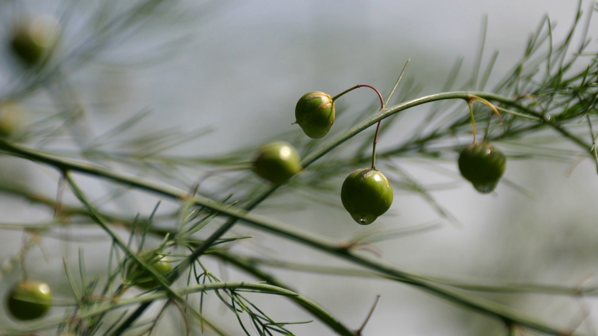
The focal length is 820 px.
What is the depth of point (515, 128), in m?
0.151
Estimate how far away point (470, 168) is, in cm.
12.9
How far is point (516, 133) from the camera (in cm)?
15.1
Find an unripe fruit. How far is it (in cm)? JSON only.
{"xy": [366, 195], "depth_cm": 11.5}
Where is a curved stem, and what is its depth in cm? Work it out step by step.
Location: (380, 109)
Endpoints: (368, 85), (374, 168)
Apparent size = √((374 − 368)² + (168 − 85)²) = 83 px
True size ≈ 1.1 cm
Distance from the camera = focal length × true size ÷ apparent size = 820 × 1.1 ÷ 83 = 10.9 cm
